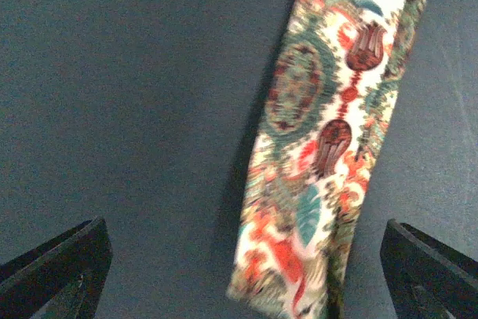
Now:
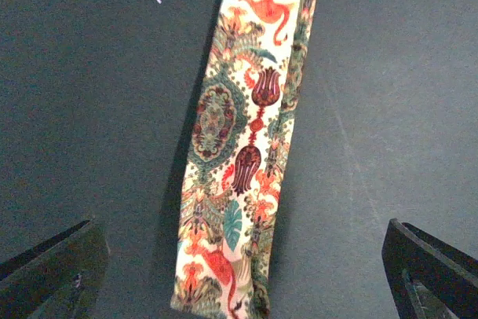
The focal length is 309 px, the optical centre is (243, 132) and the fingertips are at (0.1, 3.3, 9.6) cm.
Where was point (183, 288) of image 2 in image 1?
[243, 278]
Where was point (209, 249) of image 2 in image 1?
[276, 238]
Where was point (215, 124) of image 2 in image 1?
[295, 90]
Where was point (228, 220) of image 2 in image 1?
[303, 208]
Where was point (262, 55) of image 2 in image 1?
[363, 6]
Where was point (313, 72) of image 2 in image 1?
[430, 31]
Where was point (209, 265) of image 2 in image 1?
[274, 257]
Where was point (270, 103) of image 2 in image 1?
[369, 67]
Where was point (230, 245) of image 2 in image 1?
[302, 238]
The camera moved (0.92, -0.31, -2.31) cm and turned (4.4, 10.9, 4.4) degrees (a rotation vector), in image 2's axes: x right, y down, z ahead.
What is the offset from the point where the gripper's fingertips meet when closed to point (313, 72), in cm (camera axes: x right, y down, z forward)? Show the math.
In image 1: (430, 31)
Lens distortion: small
Without the rotation = (430, 31) rotated by (-4.4, -10.9, -4.4) degrees = (348, 54)
Disparity in x = 348 - 313 = 35 px
Pixels from centre = 348 - 243 = 105 px
Depth = (focal length * move right - pixels from centre * move ahead) / disparity = (309 * 0.92 - 105 * (-2.31)) / 35 = (284.28 - (-242.55)) / 35 = 526.83 / 35 = 15.1 cm
Right of the camera = (x - centre x) * depth / focal length = (313 - 243) * 15.1 / 309 = 3.4 cm
Down from the camera = (y - centre y) * depth / focal length = (72 - 132) * 15.1 / 309 = -2.9 cm
Offset = (right, down, depth) - fingertips = (3.4, -2.9, 15.1) - (0.1, 3.3, 9.6) = (3.3, -6.2, 5.5) cm
Would the fingertips close on that exact spot? no
